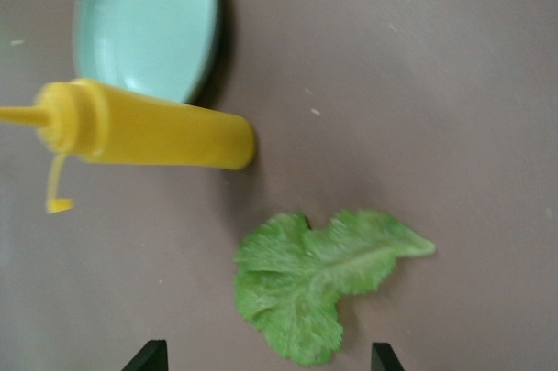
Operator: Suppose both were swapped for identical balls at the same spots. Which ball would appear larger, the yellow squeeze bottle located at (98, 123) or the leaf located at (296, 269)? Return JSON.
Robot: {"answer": "the yellow squeeze bottle"}
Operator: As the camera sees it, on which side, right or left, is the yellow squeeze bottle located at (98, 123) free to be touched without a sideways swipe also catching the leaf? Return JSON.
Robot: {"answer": "left"}
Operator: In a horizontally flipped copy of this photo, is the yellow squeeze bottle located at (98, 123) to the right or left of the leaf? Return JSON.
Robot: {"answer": "right"}
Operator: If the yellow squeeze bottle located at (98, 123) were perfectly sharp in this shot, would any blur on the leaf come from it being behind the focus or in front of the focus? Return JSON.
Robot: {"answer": "behind the focus"}
